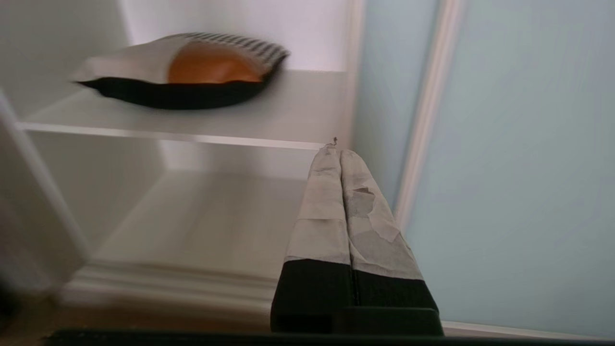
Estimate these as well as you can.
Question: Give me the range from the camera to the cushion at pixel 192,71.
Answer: 25.2 inches

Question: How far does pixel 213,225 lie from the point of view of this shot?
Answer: 40.2 inches

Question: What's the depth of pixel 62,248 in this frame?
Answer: 32.0 inches

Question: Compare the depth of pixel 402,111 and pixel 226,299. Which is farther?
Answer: pixel 226,299

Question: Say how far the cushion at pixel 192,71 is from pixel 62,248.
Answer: 23.7 inches

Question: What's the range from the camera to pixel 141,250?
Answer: 37.3 inches

